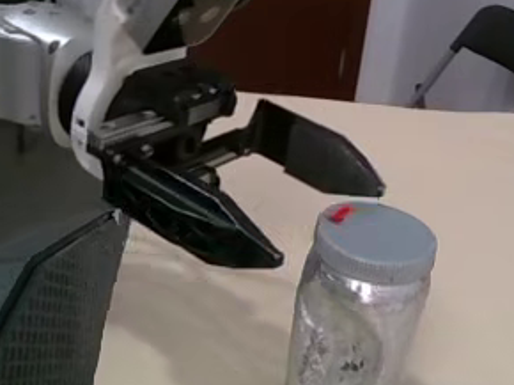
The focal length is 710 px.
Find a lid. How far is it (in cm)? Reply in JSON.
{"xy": [374, 243], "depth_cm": 28.8}
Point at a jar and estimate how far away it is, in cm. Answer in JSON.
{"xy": [366, 279], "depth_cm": 28.2}
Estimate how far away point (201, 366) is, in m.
0.36
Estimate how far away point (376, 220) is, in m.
0.30
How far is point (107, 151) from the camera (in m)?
0.28
